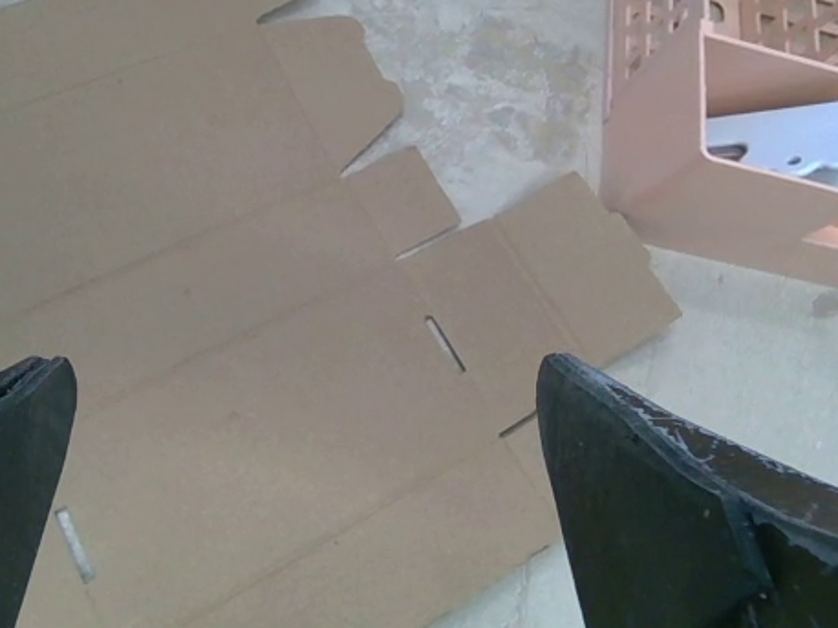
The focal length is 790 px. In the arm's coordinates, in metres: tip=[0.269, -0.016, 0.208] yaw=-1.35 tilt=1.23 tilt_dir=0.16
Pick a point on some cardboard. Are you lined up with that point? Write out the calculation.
Cardboard: pixel (118, 215)
Spot straight below the gripper: (236, 480)
Gap right in the picture: about -0.060 m
Gap up in the picture: about 0.113 m
Picture right, in the arm's axes = (cos(yaw), sin(yaw)) = (cos(-1.35), sin(-1.35)) = (0.219, -0.976)
Picture up, in the arm's axes = (-sin(yaw), cos(yaw)) = (0.976, 0.219)
Move = gap right * picture right + gap up * picture up = -0.060 * (0.219, -0.976) + 0.113 * (0.976, 0.219) = (0.097, 0.083) m
New position = tip + move = (0.269, -0.016) + (0.097, 0.083) = (0.366, 0.067) m
Length of the move = sqrt(0.097^2 + 0.083^2) = 0.128 m
Lined up (within 0.02 m)? 0.128 >= 0.02, so no
